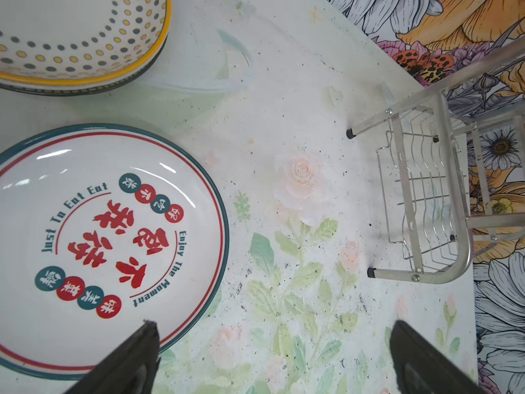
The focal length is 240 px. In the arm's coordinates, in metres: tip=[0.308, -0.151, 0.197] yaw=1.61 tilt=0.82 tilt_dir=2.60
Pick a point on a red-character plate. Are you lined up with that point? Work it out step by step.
Red-character plate: at (90, 229)
Where the gripper would land, going straight down: (187, 286)
Gap right in the picture ≈ -0.084 m
Gap up in the picture ≈ 0.050 m
Picture right, in the arm's axes = (cos(yaw), sin(yaw)) = (cos(1.61), sin(1.61)) = (-0.039, 0.999)
Picture up, in the arm's axes = (-sin(yaw), cos(yaw)) = (-0.999, -0.039)
Move = gap right × picture right + gap up × picture up = -0.084 × (-0.039, 0.999) + 0.050 × (-0.999, -0.039) = (-0.047, -0.086) m
Target = tip + move = (0.308, -0.151) + (-0.047, -0.086) = (0.261, -0.237) m
Length of the move = √((-0.047)² + (-0.086)²) = 0.098 m
Lined up (within 0.02 m)? 0.098 ≥ 0.02, so no
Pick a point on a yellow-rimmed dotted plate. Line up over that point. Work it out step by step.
Yellow-rimmed dotted plate: at (48, 47)
Where the gripper would land, going straight down: (187, 286)
Gap right in the picture ≈ -0.126 m
Gap up in the picture ≈ 0.185 m
Picture right, in the arm's axes = (cos(yaw), sin(yaw)) = (cos(1.61), sin(1.61)) = (-0.039, 0.999)
Picture up, in the arm's axes = (-sin(yaw), cos(yaw)) = (-0.999, -0.039)
Move = gap right × picture right + gap up × picture up = -0.126 × (-0.039, 0.999) + 0.185 × (-0.999, -0.039) = (-0.180, -0.133) m
Target = tip + move = (0.308, -0.151) + (-0.180, -0.133) = (0.128, -0.284) m
Length of the move = √((-0.180)² + (-0.133)²) = 0.224 m
Lined up before the move (within 0.02 m)? 0.224 ≥ 0.02, so no
